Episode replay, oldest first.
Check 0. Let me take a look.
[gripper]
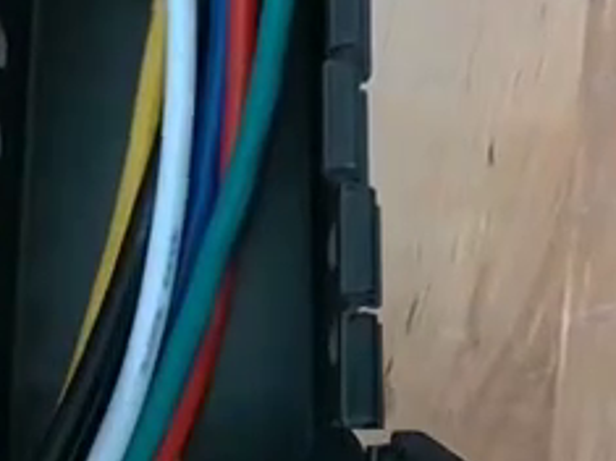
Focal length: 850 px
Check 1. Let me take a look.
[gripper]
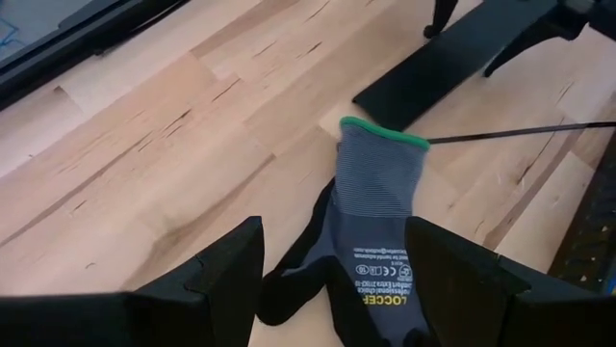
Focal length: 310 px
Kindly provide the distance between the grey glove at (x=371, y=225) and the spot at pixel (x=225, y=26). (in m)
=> 0.227 metres.
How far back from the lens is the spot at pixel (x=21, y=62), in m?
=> 0.252 metres.
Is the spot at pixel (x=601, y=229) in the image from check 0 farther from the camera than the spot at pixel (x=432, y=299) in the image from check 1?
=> Yep.
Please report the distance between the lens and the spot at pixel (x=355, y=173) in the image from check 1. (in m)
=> 0.232 metres.
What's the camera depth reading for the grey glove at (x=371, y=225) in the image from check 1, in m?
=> 0.234 metres.
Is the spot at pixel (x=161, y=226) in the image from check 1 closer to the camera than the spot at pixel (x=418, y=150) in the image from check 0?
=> Nope.
